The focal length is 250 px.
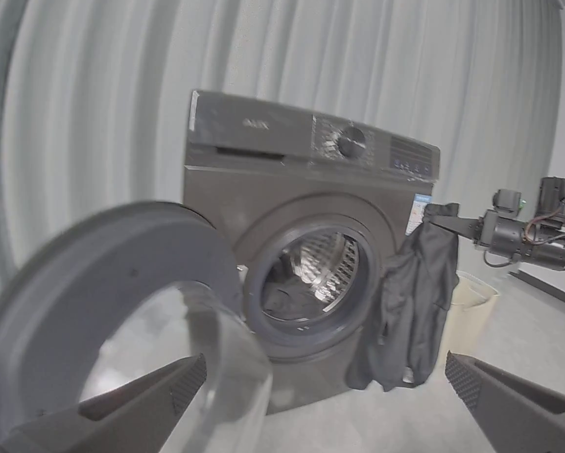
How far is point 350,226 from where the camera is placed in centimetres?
55.9

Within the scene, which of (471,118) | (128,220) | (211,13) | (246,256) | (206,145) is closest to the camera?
(128,220)

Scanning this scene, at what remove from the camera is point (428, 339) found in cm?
33.2

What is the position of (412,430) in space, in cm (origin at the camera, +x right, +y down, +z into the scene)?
(40.5, 67.6, 62.0)

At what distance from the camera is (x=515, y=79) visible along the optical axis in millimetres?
1110

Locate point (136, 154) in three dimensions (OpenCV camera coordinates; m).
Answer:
(-0.470, -0.227, 0.753)

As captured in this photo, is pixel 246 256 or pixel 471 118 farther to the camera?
pixel 471 118

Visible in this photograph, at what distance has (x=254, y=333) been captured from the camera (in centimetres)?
56.4

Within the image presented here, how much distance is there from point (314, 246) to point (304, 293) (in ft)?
0.63

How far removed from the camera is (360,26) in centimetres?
84.9

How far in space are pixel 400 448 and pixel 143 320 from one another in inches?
32.87

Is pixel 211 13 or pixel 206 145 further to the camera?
pixel 211 13

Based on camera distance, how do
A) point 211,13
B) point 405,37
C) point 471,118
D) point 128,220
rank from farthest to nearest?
1. point 471,118
2. point 405,37
3. point 211,13
4. point 128,220

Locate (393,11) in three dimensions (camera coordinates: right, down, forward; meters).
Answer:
(0.444, -0.941, 0.829)

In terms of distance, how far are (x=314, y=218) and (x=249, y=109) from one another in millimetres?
248

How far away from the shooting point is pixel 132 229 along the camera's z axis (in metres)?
0.20

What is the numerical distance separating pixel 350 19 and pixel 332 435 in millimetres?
1508

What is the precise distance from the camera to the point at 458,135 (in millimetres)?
1111

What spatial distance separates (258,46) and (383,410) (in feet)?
4.39

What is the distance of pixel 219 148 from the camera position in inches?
16.47

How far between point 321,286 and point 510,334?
1310 millimetres

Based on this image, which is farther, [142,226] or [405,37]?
[405,37]

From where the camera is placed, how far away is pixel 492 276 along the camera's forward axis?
178.7cm
